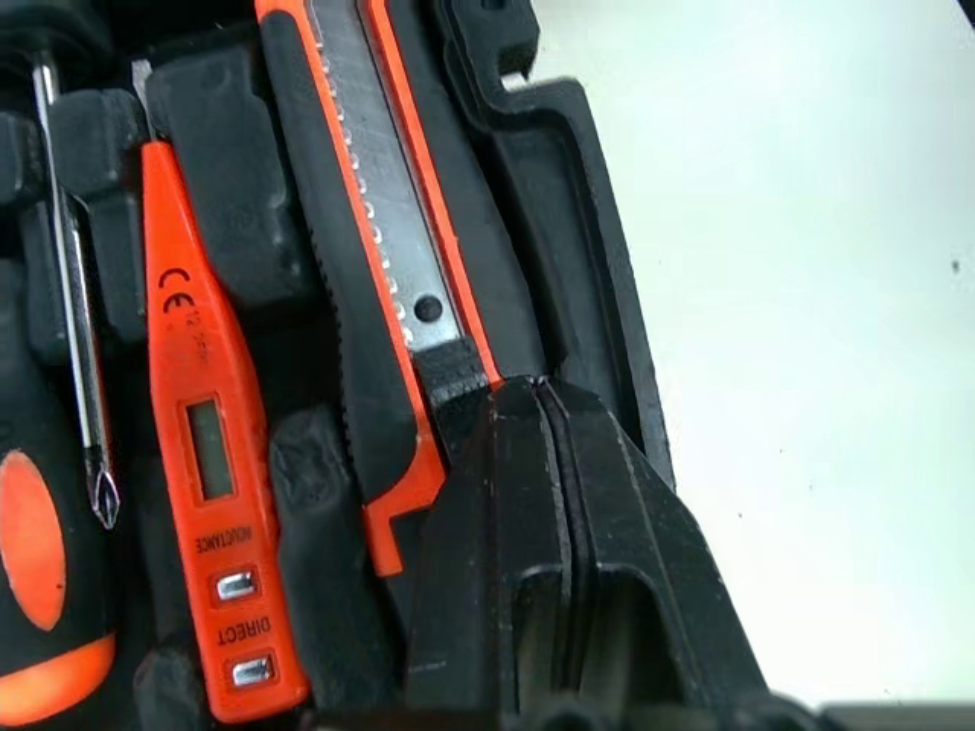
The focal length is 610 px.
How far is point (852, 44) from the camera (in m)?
0.122
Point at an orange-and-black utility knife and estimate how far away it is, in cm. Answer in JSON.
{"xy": [384, 239], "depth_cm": 9.9}
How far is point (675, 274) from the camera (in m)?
0.117
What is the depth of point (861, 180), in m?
0.118
